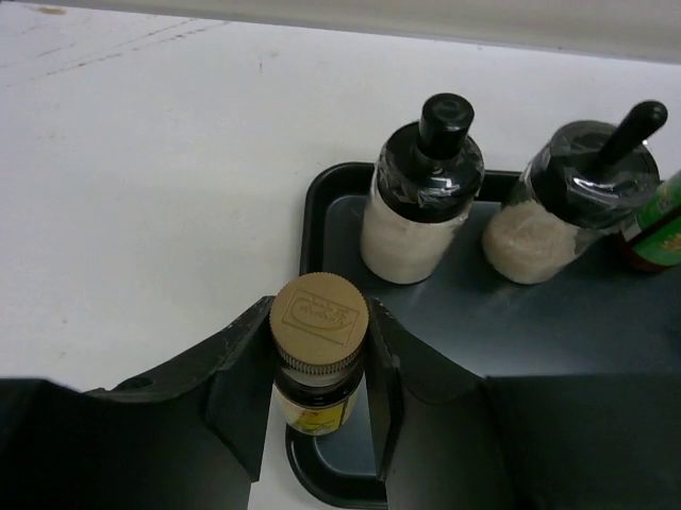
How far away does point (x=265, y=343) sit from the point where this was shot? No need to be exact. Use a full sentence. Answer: From the lens, point (x=265, y=343) is about 0.12 metres away.
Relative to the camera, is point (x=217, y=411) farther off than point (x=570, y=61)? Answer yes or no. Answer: No.
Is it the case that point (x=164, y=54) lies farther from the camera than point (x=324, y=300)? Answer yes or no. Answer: Yes.
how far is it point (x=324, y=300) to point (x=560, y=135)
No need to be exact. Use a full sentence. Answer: Going straight from point (x=324, y=300) to point (x=560, y=135) covers 0.20 metres.
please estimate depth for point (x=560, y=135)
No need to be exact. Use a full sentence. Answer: From the lens, point (x=560, y=135) is about 0.24 metres away.
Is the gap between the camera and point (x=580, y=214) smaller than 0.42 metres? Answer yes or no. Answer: Yes.
